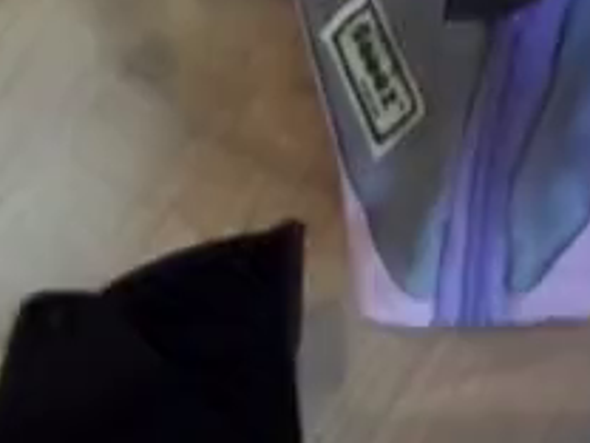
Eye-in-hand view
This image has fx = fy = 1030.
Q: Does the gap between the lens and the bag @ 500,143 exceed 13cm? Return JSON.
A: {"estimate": true}
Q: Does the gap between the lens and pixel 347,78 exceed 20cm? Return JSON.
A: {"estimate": true}
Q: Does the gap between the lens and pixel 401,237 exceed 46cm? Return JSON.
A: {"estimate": false}
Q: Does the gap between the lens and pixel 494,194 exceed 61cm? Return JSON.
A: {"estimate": false}
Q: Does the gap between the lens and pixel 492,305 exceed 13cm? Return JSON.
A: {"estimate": true}
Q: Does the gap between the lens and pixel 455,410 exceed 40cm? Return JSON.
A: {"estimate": false}
